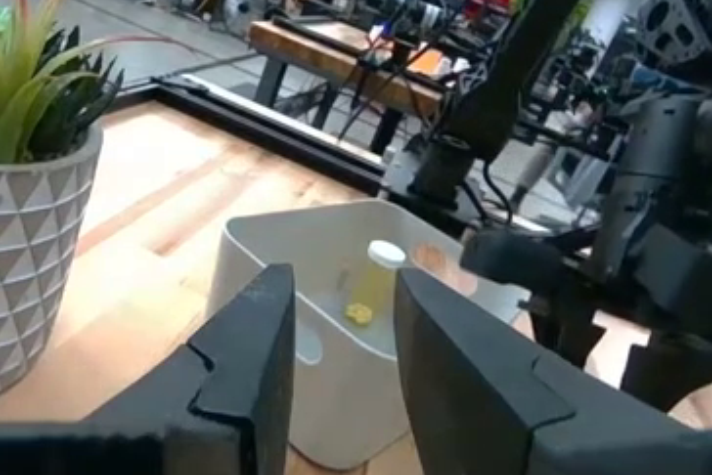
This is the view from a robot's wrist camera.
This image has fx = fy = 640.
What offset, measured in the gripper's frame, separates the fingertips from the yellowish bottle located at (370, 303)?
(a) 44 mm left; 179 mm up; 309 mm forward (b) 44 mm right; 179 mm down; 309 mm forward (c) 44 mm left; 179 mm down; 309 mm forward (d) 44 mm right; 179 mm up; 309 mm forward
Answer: b
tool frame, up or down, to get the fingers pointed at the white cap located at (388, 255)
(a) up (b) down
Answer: b
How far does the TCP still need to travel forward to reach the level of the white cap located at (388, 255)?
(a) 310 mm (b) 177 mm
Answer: a
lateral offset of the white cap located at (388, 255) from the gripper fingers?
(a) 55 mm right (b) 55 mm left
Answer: a
